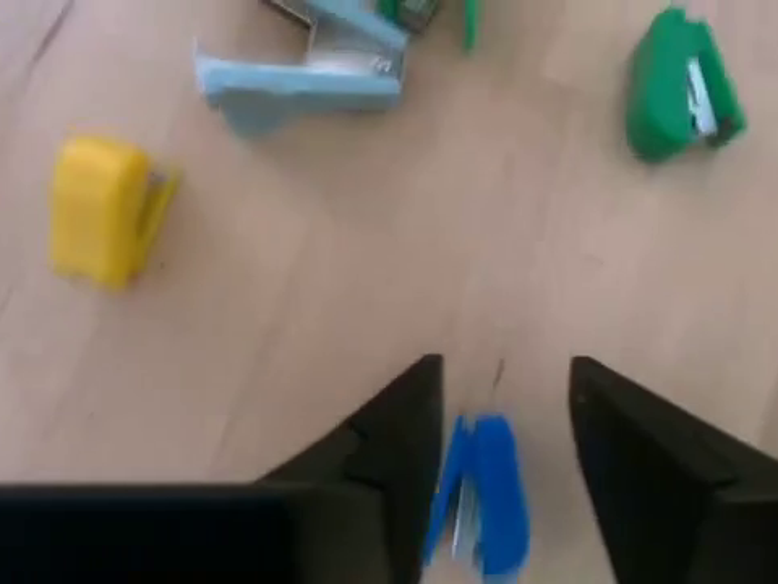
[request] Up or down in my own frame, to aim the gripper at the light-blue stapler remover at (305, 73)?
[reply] up
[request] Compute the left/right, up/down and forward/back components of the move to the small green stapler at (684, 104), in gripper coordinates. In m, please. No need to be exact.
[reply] 0.05 m right / 0.05 m up / 0.05 m forward
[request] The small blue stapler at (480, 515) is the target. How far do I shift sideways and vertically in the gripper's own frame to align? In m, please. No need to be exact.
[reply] 0.01 m left / 0.05 m down
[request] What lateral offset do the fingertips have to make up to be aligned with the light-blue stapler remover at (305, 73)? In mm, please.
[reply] 52 mm left
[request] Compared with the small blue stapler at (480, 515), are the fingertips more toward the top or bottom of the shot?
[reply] top
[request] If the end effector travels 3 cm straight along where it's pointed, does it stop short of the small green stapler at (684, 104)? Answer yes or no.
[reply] yes
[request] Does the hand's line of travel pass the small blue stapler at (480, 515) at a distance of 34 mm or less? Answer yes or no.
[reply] no
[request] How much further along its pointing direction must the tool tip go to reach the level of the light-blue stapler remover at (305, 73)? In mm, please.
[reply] around 51 mm
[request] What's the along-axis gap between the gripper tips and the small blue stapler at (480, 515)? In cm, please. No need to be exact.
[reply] around 1 cm
